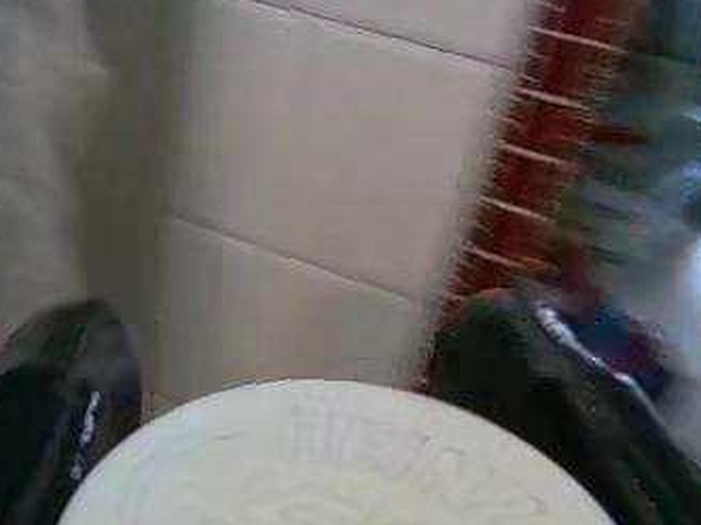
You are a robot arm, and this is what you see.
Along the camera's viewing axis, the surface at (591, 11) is 691 millimetres out.
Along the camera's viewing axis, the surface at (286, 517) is 61 millimetres out.
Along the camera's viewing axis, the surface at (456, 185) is 761 millimetres out.
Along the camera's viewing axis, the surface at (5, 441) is 64 millimetres out.
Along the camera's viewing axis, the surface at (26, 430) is 65 millimetres out.
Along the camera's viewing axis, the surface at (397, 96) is 749 millimetres out.
